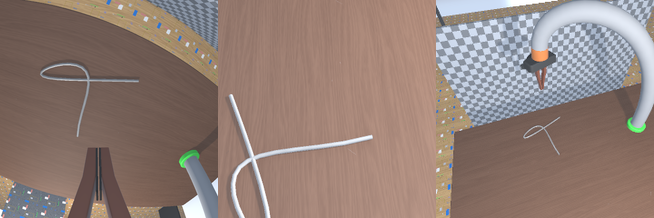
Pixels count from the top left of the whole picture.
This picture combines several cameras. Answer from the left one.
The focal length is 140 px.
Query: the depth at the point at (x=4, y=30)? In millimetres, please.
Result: 251mm
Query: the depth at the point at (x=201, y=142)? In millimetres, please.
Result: 481mm
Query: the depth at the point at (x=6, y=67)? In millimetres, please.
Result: 300mm
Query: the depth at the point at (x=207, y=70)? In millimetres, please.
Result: 1035mm
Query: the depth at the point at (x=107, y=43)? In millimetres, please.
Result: 298mm
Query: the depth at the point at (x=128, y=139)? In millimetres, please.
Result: 437mm
